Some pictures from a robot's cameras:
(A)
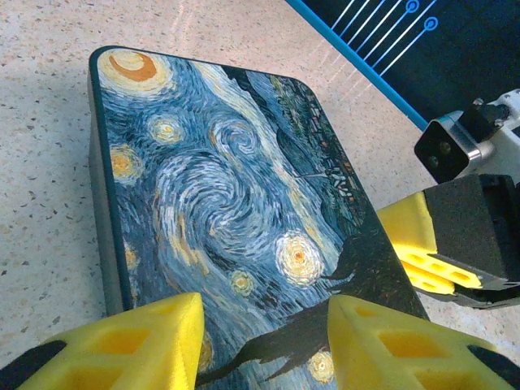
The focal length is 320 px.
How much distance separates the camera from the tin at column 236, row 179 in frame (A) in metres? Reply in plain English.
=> Around 0.139 metres.
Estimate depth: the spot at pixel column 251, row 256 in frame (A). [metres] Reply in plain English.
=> Its depth is about 0.123 metres.
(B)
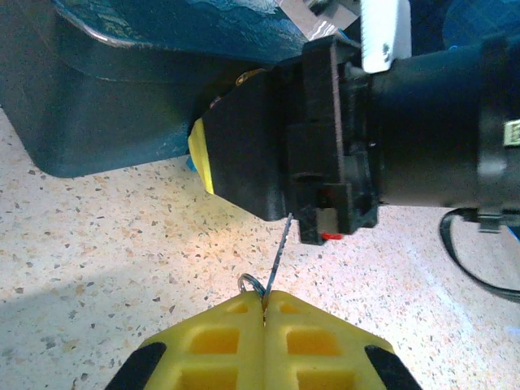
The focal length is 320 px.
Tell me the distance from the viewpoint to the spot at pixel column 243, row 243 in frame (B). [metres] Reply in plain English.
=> Approximately 0.180 metres.
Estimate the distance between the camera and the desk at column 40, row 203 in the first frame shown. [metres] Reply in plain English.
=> Maybe 0.165 metres.
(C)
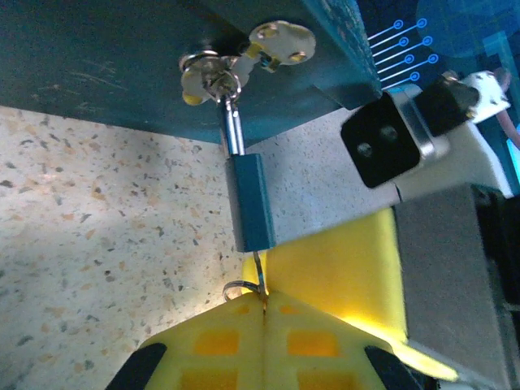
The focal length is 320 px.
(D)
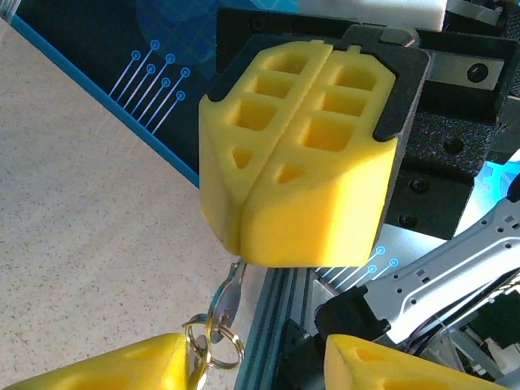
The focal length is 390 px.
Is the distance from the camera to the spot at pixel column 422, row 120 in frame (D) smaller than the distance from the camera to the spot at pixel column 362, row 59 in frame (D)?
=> nope
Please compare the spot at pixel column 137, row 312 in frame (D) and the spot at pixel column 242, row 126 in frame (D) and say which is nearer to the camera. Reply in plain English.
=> The spot at pixel column 242, row 126 in frame (D) is nearer the lens.
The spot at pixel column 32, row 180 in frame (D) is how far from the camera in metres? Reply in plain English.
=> The depth is 0.441 metres.
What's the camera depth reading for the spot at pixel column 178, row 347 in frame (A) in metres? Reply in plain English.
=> 0.071 metres.
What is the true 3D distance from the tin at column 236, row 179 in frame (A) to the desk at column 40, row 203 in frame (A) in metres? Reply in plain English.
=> Roughly 0.110 metres.
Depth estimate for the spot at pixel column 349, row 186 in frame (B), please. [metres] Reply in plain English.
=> 0.097 metres, roughly.
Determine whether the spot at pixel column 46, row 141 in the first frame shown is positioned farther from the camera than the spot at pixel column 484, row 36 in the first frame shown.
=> nope
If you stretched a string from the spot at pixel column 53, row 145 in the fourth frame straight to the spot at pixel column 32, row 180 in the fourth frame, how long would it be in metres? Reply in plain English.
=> Roughly 0.089 metres.
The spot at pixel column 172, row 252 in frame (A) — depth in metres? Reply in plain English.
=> Depth: 0.109 metres.
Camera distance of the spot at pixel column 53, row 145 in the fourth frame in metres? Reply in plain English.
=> I'd estimate 0.513 metres.
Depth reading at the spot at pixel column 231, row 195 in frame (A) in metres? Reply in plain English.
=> Roughly 0.133 metres from the viewpoint.
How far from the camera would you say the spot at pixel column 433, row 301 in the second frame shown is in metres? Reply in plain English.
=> Close to 0.268 metres.
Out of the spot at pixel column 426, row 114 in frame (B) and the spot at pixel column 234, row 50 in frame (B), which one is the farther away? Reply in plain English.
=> That would be the spot at pixel column 234, row 50 in frame (B).
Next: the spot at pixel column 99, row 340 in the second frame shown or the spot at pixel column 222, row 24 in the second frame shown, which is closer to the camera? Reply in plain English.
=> The spot at pixel column 99, row 340 in the second frame shown is nearer the lens.
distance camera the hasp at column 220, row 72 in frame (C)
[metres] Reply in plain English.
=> About 0.076 metres.
